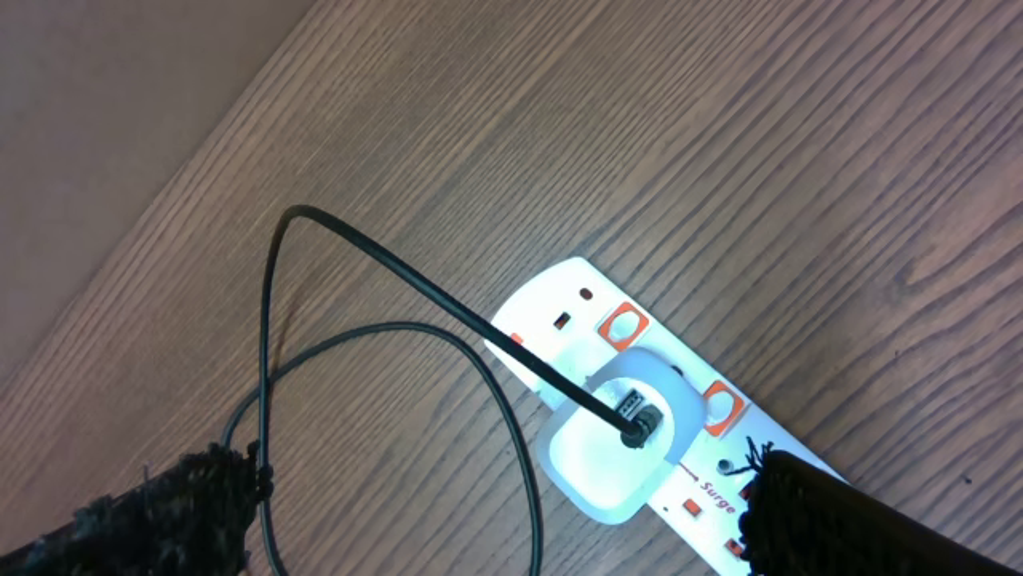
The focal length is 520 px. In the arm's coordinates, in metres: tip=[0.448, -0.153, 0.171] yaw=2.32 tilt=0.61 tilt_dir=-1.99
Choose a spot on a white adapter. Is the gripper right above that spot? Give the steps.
White adapter: at (601, 469)
Where the gripper would land: (586, 410)
Error right in the picture ≈ 0.006 m
Error up in the picture ≈ -0.022 m
Picture right, in the arm's axes = (cos(yaw), sin(yaw)) = (cos(2.32), sin(2.32)) = (-0.681, 0.732)
Picture up, in the arm's axes = (-sin(yaw), cos(yaw)) = (-0.732, -0.681)
Move = error right × picture right + error up × picture up = 0.006 × (-0.681, 0.732) + (-0.022) × (-0.732, -0.681) = (0.012, 0.019) m
Goal = tip + move = (0.448, -0.153) + (0.012, 0.019) = (0.460, -0.134) m
Length of the move = √(0.012² + 0.019²) = 0.022 m
Lined up (within 0.02 m)? 0.022 ≥ 0.02, so no
